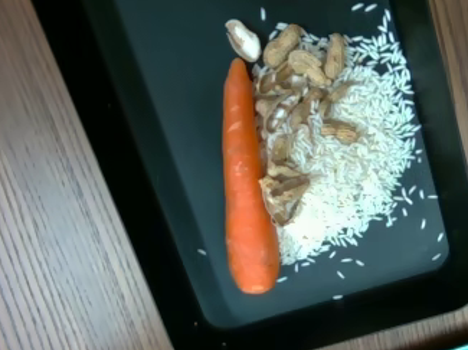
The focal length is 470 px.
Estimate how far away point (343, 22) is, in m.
0.266
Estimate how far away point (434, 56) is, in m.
0.244
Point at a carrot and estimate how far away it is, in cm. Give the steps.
Pixel: (251, 238)
Edge pixels: (232, 63), (257, 293)
Size in the image = sqrt((257 - 232)^2 + (293 - 63)^2) = 231 px
Real size: about 13.2 cm
Distance from the camera = focal length * real size / size in the image = 470 * 13.2 / 231 = 26.9 cm
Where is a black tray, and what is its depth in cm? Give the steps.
Pixel: (143, 10)
Edge pixels: (104, 174), (445, 84)
Size in the image = sqrt((445 - 104)^2 + (174 - 84)^2) = 353 px
Real size: about 19.3 cm
Distance from the camera = focal length * real size / size in the image = 470 * 19.3 / 353 = 25.7 cm
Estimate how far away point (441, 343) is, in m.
0.316
